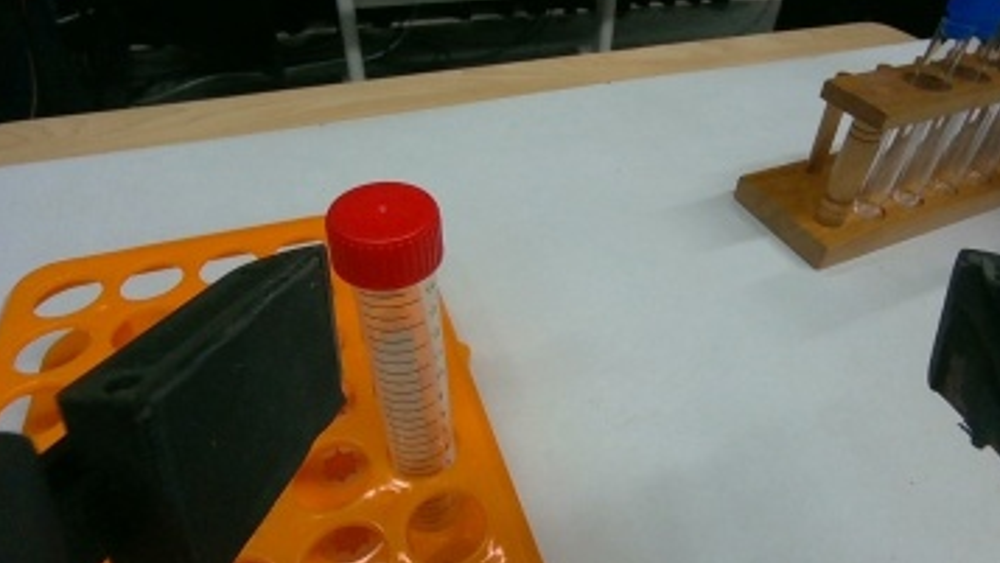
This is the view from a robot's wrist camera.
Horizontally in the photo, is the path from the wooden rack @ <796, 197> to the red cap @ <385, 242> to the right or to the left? left
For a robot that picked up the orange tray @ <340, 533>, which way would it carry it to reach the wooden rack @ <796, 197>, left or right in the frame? right
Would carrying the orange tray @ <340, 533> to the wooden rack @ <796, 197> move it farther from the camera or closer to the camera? farther
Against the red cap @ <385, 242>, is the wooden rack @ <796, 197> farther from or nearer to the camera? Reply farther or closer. farther
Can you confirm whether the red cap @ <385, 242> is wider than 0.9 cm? yes
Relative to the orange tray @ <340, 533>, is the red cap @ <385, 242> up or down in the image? up
